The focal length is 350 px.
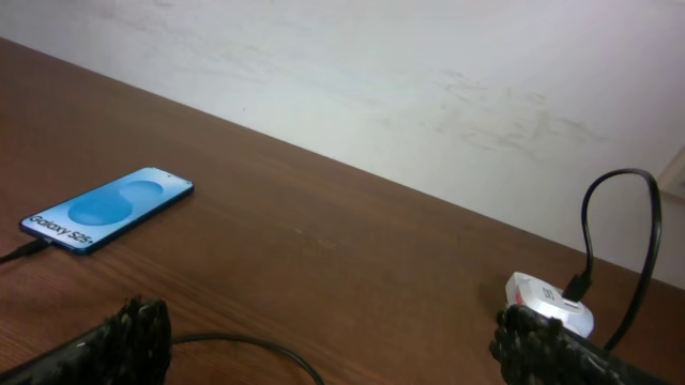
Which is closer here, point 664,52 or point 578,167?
point 664,52

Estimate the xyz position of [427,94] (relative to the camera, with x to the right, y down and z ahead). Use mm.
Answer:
(141, -155, 555)

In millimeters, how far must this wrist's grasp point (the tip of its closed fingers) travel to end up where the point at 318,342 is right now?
222

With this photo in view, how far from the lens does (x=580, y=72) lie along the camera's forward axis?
1.579 ft

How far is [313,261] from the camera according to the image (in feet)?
1.264

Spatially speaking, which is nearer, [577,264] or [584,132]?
[584,132]

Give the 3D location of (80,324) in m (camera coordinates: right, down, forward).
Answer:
(-0.191, 0.099, 0.254)

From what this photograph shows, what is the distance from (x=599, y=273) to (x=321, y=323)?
47.7 centimetres

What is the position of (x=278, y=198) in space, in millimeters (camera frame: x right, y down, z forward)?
(-84, 10, 483)

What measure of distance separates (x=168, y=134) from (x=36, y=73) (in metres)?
0.319

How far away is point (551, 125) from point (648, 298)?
0.949 ft

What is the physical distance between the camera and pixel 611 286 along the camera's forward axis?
0.510 meters

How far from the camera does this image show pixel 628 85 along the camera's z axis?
47.0 centimetres

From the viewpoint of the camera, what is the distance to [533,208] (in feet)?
1.892

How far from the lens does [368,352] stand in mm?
300

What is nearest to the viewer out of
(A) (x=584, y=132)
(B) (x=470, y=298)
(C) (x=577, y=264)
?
(B) (x=470, y=298)

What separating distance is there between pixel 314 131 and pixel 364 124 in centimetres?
9.6

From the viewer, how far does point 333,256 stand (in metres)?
0.403

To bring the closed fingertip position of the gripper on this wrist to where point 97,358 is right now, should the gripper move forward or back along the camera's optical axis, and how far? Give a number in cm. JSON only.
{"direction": "back", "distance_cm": 2.8}

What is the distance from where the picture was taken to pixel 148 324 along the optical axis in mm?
83

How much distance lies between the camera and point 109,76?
0.724m

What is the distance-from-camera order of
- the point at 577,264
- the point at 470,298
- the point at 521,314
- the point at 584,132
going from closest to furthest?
the point at 521,314
the point at 470,298
the point at 584,132
the point at 577,264

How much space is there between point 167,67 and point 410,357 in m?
0.669

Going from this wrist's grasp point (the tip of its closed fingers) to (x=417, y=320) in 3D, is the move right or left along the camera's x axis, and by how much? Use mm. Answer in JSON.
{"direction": "right", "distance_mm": 79}

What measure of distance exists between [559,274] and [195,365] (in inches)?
19.39

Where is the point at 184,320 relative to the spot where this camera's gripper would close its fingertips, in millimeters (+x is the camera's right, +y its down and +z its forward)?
(-125, 70, 185)

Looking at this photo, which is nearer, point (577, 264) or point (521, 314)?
point (521, 314)
